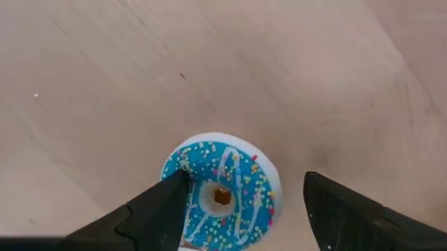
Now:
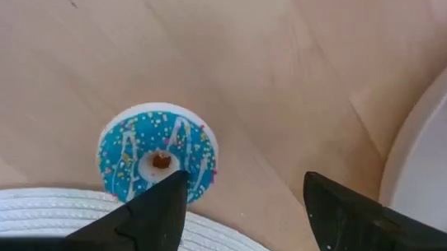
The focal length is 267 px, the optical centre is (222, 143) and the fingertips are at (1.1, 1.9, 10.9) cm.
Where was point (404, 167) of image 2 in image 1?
out of view
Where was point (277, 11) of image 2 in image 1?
[386, 69]
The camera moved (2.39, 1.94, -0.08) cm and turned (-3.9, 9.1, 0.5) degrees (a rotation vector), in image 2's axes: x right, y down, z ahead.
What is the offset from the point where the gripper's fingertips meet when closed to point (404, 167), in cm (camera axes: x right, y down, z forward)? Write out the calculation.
Match in image 1: out of view, so can't triangulate
Estimated depth: about 11.6 cm
Right of the camera = (x - centre x) * depth / focal length = (404 - 222) * 11.6 / 267 = 7.9 cm
Down from the camera = (y - centre y) * depth / focal length = (167 - 143) * 11.6 / 267 = 1.0 cm
From the fingertips = (right, down, depth) - fingertips = (7.9, 1.0, 11.6) - (1.1, 1.9, 10.9) = (6.8, -0.9, 0.7) cm
If I closed now, would that point be between the fingertips? no
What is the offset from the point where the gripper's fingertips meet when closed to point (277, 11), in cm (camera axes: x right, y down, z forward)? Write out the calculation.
Match in image 1: (386, 69)
Lens distortion: small
Corrected for the turn = (386, 69) rotated by (3.9, -9.1, -0.5) degrees = (334, 55)
Disparity in x = 334 - 277 = 57 px
Pixels from centre = 334 - 222 = 112 px
Depth = (focal length * move right - pixels from centre * move ahead) / disparity = (267 * 2.39 - 112 * (-0.08)) / 57 = (638.13 - (-8.96)) / 57 = 647.09 / 57 = 11.4 cm
Right of the camera = (x - centre x) * depth / focal length = (277 - 222) * 11.4 / 267 = 2.3 cm
Down from the camera = (y - centre y) * depth / focal length = (11 - 143) * 11.4 / 267 = -5.6 cm
From the fingertips = (right, down, depth) - fingertips = (2.3, -5.6, 11.4) - (1.1, 1.9, 10.9) = (1.2, -7.5, 0.5) cm
If I closed now, would that point be between the fingertips? no
